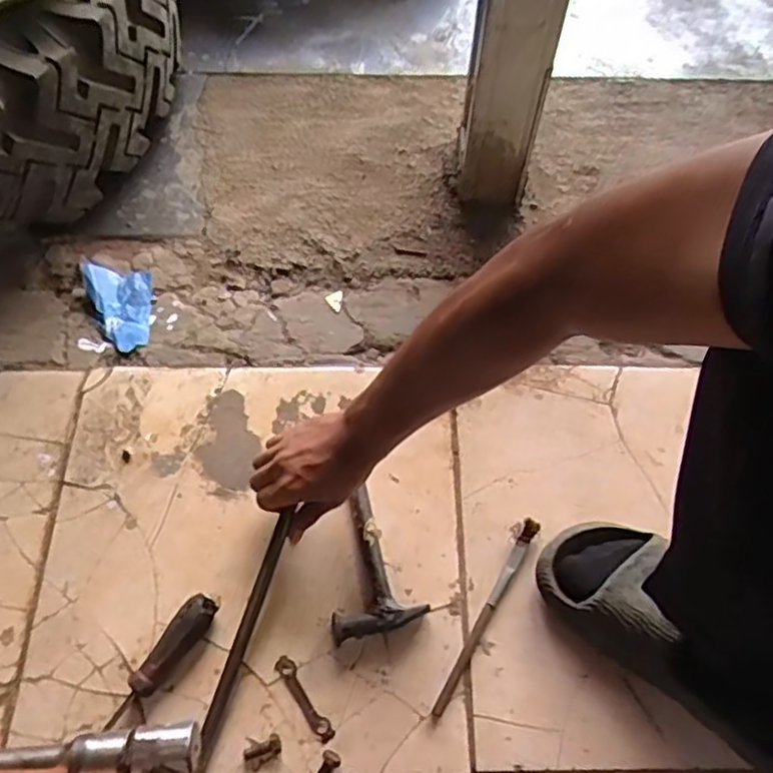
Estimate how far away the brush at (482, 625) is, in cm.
63.6
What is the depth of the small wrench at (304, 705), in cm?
60.9
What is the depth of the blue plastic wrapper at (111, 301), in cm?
80.5
